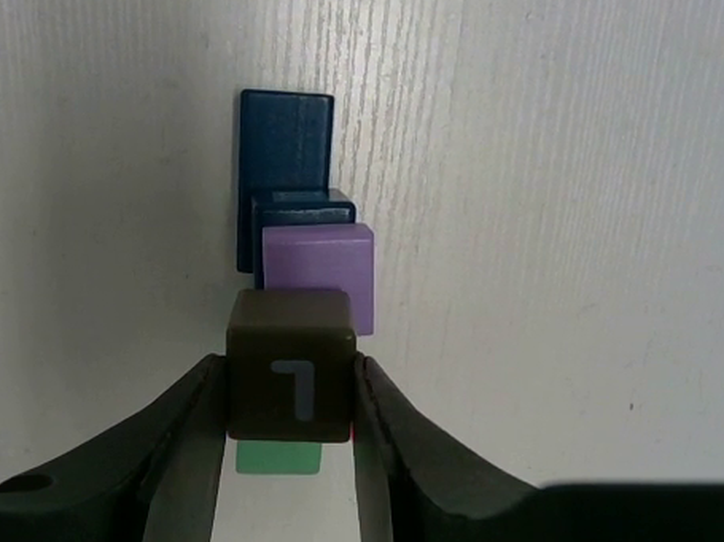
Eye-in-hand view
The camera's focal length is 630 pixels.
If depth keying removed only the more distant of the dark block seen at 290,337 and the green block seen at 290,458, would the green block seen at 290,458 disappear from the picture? Yes
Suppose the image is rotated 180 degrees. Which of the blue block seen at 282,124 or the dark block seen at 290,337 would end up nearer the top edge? The dark block
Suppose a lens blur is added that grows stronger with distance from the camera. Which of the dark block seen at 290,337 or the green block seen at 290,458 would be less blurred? The dark block
